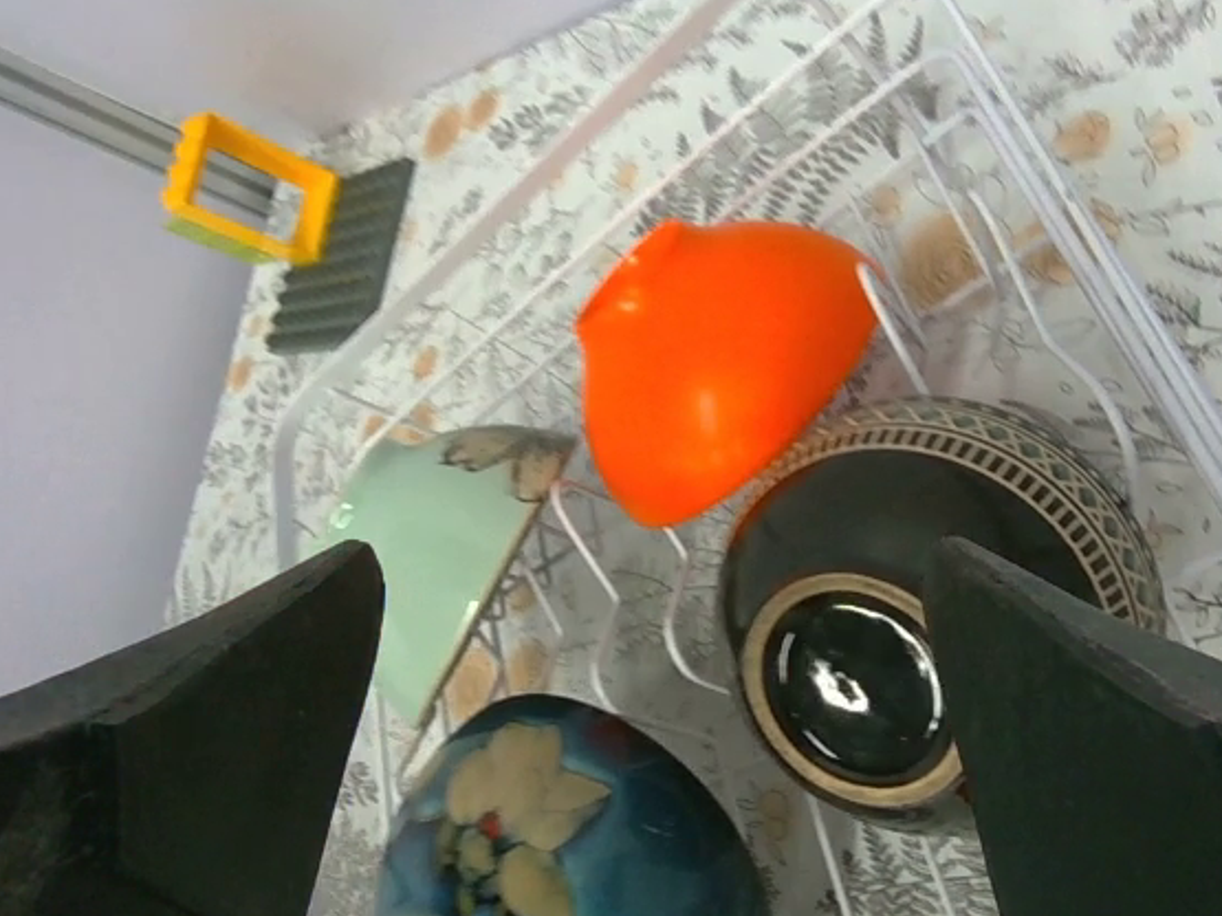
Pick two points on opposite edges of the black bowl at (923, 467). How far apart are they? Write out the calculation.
Real size ≈ 9.8 cm
Edge pixels: (765, 740), (1070, 448)
Size in pixels = √((1070 - 765)² + (740 - 448)²) = 422 px
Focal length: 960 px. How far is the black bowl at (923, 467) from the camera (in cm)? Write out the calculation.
Depth = focal length × real size / size in pixels = 960 × 9.8 / 422 = 22.3 cm
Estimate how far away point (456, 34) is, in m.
0.569
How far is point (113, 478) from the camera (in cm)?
72.6
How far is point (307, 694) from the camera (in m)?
0.118
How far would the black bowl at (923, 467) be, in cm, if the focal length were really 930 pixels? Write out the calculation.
Depth = focal length × real size / size in pixels = 930 × 9.8 / 422 = 21.6 cm
